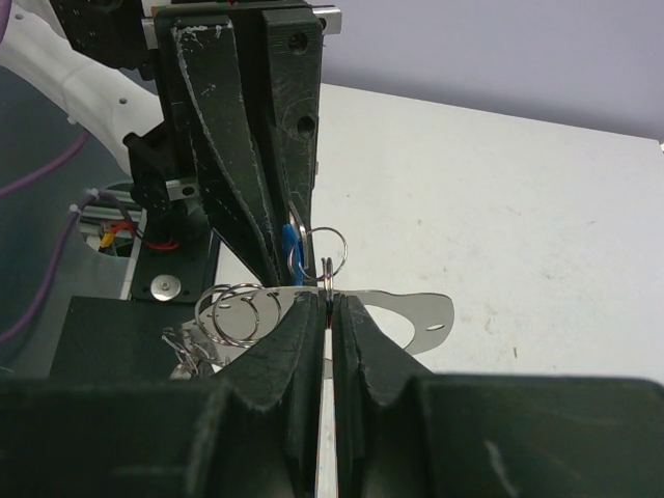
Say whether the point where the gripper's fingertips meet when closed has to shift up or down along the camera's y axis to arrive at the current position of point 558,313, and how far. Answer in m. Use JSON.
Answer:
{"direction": "down", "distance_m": 0.063}

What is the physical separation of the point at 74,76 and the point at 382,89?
0.449m

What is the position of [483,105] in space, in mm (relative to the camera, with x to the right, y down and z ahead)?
(249, -235, 731)

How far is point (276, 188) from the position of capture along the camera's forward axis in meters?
0.185

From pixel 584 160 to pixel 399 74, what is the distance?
1.064 ft

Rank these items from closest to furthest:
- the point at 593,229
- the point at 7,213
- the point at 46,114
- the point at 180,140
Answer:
the point at 180,140
the point at 7,213
the point at 46,114
the point at 593,229

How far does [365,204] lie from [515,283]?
0.699 feet

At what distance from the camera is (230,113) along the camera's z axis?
173 mm

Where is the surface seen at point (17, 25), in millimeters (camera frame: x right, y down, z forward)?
(-272, -193, 387)

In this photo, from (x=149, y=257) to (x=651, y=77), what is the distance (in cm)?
75.6

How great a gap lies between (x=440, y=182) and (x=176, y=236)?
13.92 inches

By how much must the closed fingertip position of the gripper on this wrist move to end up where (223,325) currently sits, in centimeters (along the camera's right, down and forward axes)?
(-3.4, 0.7, -0.3)

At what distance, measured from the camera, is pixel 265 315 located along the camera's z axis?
14.6 centimetres

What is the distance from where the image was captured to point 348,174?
0.594 m

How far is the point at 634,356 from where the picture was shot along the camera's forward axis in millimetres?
549

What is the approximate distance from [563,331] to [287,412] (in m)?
0.561

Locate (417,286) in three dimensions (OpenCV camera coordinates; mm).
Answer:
(102, 45, 534)

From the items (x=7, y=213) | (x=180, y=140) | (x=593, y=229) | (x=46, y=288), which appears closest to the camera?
(x=180, y=140)

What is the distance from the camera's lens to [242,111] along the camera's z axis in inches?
6.88

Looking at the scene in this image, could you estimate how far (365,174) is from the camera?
0.600m

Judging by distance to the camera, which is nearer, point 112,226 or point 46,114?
point 112,226

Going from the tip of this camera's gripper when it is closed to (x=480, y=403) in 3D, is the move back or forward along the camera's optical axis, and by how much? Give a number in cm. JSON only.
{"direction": "back", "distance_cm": 11.6}

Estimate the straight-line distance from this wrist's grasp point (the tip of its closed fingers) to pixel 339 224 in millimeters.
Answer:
407

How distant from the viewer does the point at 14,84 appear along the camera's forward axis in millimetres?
553

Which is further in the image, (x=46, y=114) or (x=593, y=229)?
(x=593, y=229)

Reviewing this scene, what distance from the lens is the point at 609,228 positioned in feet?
2.117

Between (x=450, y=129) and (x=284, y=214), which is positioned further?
(x=450, y=129)
